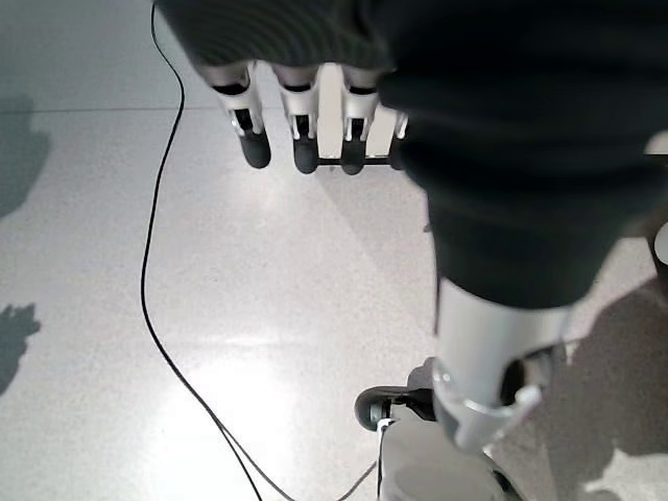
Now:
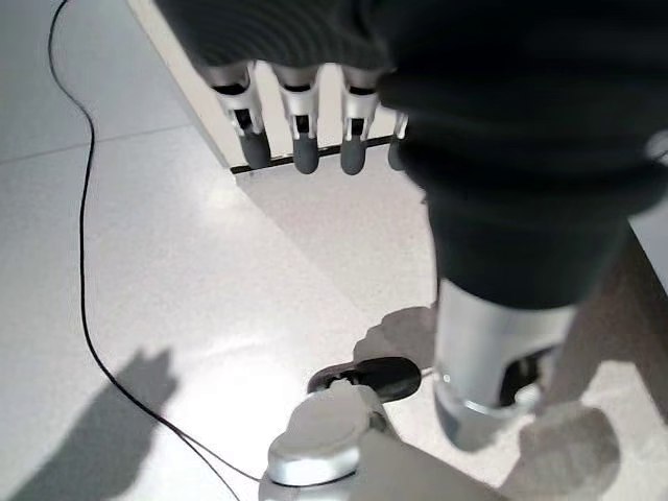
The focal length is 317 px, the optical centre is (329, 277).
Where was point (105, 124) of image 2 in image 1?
[196, 93]
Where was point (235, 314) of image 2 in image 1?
[293, 307]
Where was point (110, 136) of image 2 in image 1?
[198, 105]
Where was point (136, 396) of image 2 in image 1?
[179, 368]
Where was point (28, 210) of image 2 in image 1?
[107, 161]
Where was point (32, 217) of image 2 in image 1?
[110, 169]
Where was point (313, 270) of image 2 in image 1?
[381, 280]
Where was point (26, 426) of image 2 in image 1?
[65, 373]
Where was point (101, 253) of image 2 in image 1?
[171, 217]
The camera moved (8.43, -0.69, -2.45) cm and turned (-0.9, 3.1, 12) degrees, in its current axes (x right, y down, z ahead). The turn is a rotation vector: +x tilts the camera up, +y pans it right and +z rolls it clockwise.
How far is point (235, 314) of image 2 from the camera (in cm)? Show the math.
Match in image 1: (293, 307)
Lens distortion: small
Corrected for the turn = (293, 307) rotated by (0.9, -3.1, -12) degrees = (282, 311)
Disparity in x = 282 − 235 = 47 px
Pixels from centre = 282 − 329 = -47 px
Depth = (focal length × move right − pixels from centre × move ahead) ÷ disparity = (317 × 8.43 − (-47) × (-2.45)) ÷ 47 = (2672.31 − 115.15) ÷ 47 = 2557.16 ÷ 47 = 54.4 cm
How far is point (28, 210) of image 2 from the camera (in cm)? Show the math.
Match in image 1: (107, 161)
Lens distortion: small
Corrected for the turn = (107, 161) rotated by (0.9, -3.1, -12) degrees = (58, 203)
Disparity in x = 58 − 28 = 30 px
Pixels from centre = 58 − 329 = -271 px
Depth = (focal length × move right − pixels from centre × move ahead) ÷ disparity = (317 × 8.43 − (-271) × (-2.45)) ÷ 30 = (2672.31 − 663.95) ÷ 30 = 2008.36 ÷ 30 = 66.9 cm
